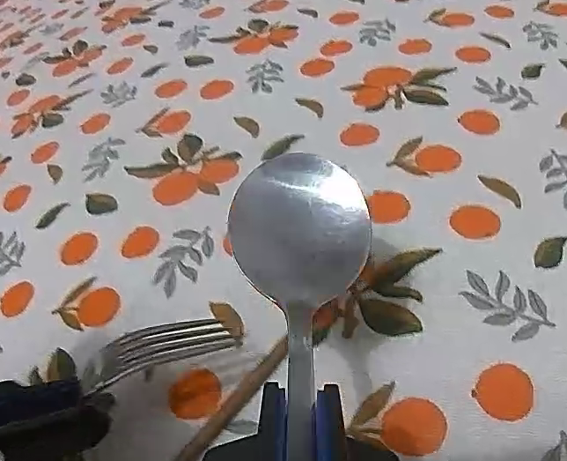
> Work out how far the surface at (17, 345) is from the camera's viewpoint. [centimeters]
22.3 cm.
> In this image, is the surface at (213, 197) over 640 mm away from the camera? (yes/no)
No.
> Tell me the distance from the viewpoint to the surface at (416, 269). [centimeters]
20.7 cm.
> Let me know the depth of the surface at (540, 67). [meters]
0.282 m.
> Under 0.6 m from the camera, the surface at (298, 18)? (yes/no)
Yes.
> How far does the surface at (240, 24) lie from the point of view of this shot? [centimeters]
38.5 cm.
